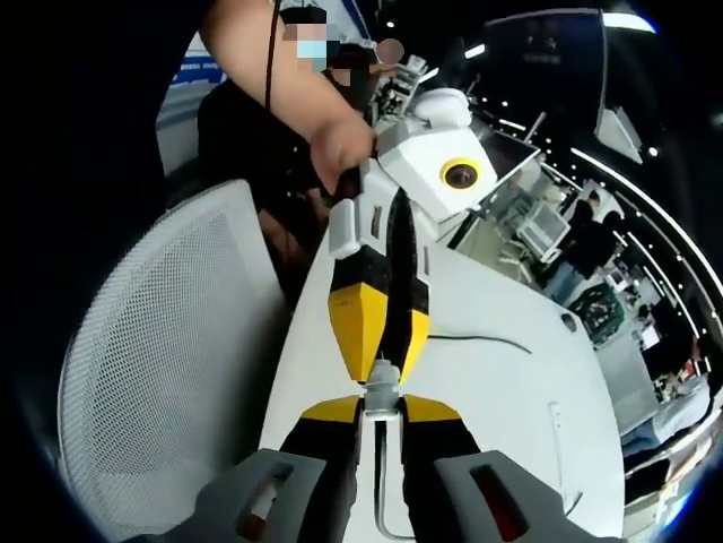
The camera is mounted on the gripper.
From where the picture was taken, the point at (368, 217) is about 13.0 cm away.
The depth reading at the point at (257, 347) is 29.9 cm.
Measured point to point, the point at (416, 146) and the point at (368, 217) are 5.1 cm apart.
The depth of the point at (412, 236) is 15.6 cm.
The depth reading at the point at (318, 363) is 29.5 cm.
